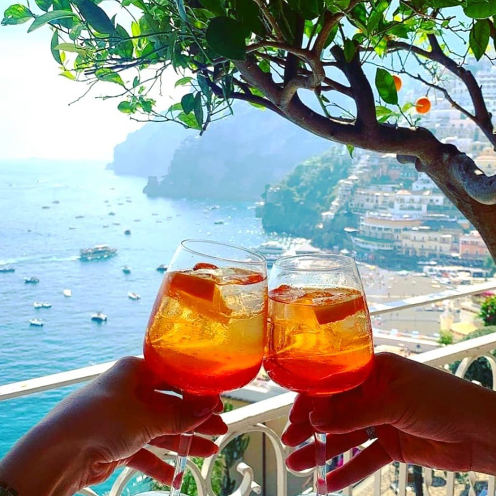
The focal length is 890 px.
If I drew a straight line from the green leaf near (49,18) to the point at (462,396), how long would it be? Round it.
118 centimetres
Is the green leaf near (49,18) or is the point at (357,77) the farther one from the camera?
the point at (357,77)
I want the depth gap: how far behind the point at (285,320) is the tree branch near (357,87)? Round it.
33 centimetres
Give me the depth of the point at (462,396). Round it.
198 centimetres
